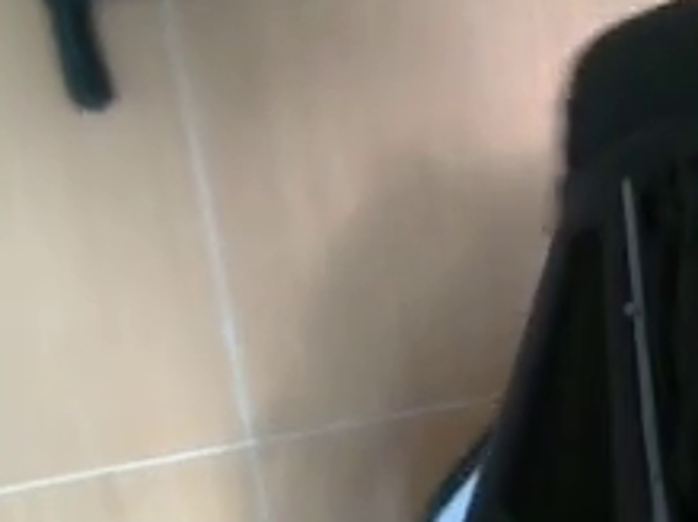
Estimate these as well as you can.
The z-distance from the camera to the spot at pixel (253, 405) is 117.4 cm.
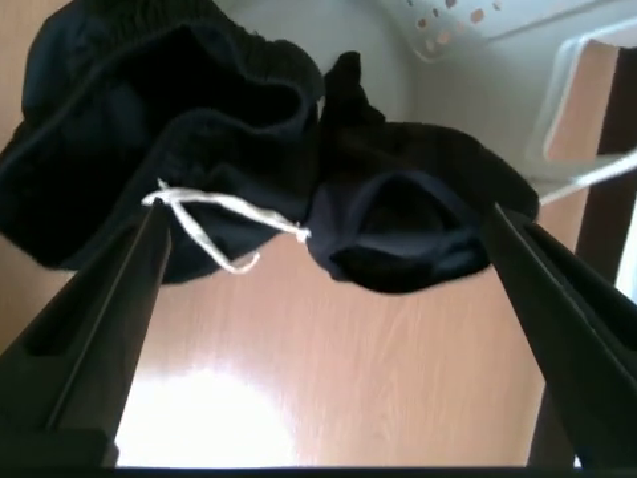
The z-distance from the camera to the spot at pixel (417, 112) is 61.6 cm.
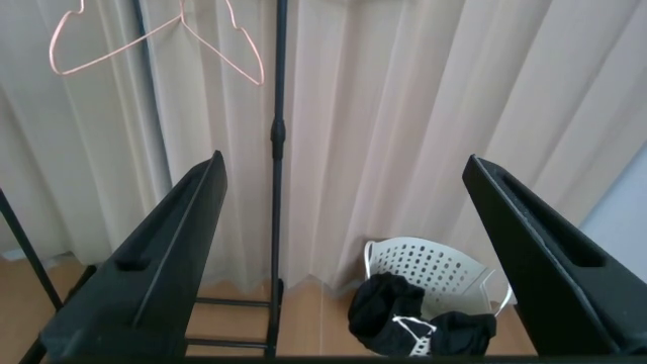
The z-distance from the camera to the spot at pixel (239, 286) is 136.6 cm.
